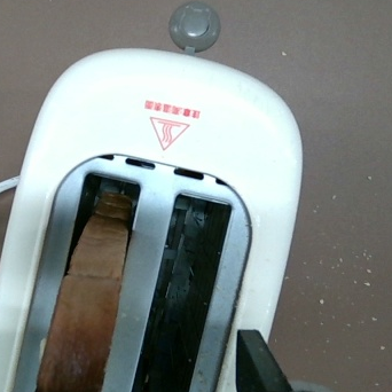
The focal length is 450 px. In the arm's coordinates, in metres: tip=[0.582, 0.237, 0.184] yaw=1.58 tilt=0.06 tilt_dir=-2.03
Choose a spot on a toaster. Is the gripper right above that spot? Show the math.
Toaster: pixel (164, 98)
Where the gripper would land: (106, 339)
Error right in the picture ≈ 0.023 m
Error up in the picture ≈ 0.092 m
Picture right, in the arm's axes = (cos(yaw), sin(yaw)) = (cos(1.58), sin(1.58)) = (-0.009, 1.000)
Picture up, in the arm's axes = (-sin(yaw), cos(yaw)) = (-1.000, -0.009)
Move = error right × picture right + error up × picture up = 0.023 × (-0.009, 1.000) + 0.092 × (-1.000, -0.009) = (-0.092, 0.022) m
Target = tip + move = (0.582, 0.237) + (-0.092, 0.022) = (0.490, 0.259) m
Distance to move = √((-0.092)² + 0.022²) = 0.095 m
Lined up (within 0.02 m)? 0.095 ≥ 0.02, so no
